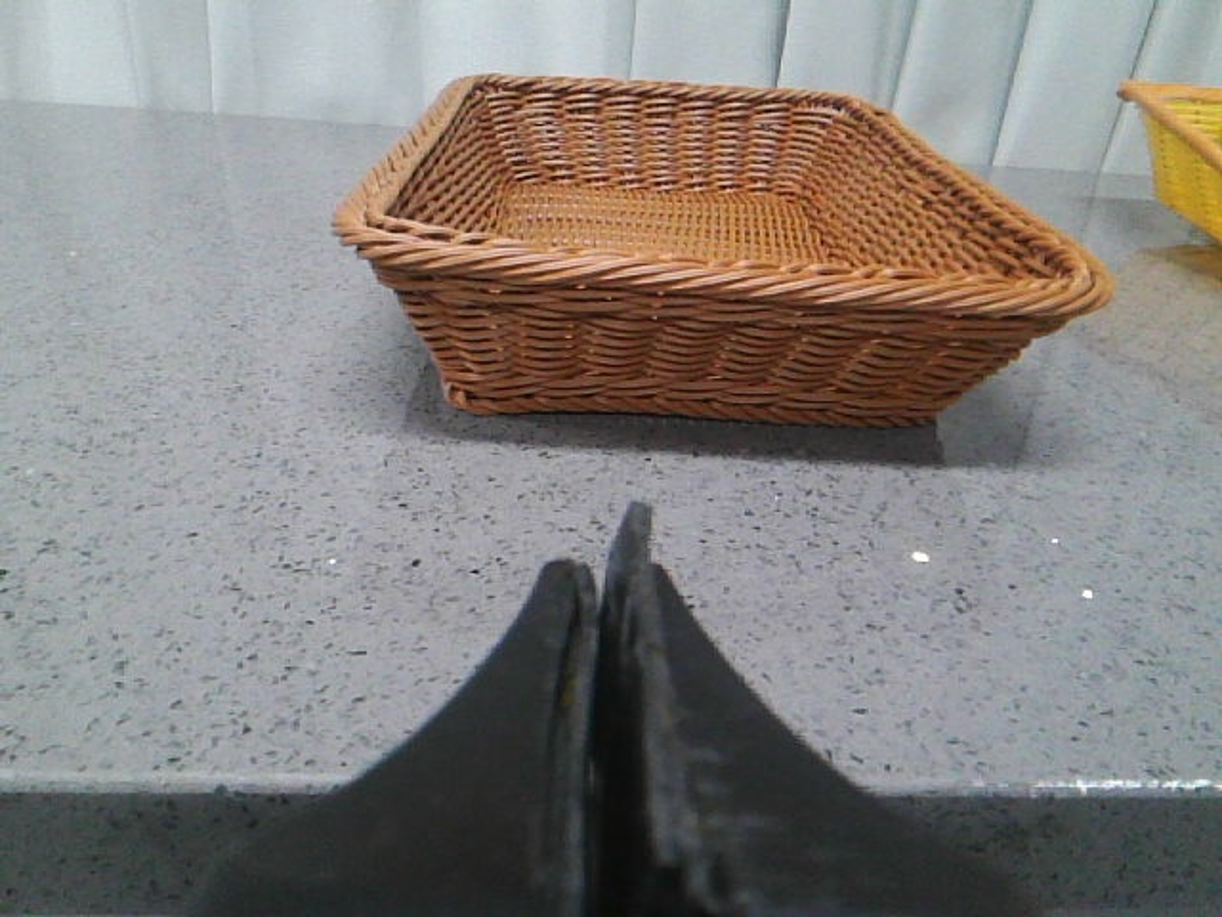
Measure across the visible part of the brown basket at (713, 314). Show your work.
Actual size ≈ 23.4 cm
Opposite edges: (340, 239), (1101, 264)
Size in pixels = √((1101 − 340)² + (264 − 239)²) = 761 px
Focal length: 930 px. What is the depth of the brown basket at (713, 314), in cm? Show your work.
Depth = focal length × actual size / size in pixels = 930 × 23.4 / 761 = 28.6 cm
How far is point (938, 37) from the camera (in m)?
0.726
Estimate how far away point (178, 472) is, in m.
0.273
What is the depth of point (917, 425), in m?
0.333
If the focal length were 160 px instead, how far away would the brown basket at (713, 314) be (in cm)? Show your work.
Depth = focal length × actual size / size in pixels = 160 × 23.4 / 761 = 4.9 cm
